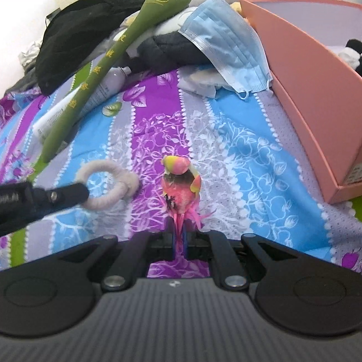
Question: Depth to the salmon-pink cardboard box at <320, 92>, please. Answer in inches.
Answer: 5.1 inches

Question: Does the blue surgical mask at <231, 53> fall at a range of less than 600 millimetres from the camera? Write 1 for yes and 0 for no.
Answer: 1

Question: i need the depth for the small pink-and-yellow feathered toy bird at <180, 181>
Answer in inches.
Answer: 5.5 inches

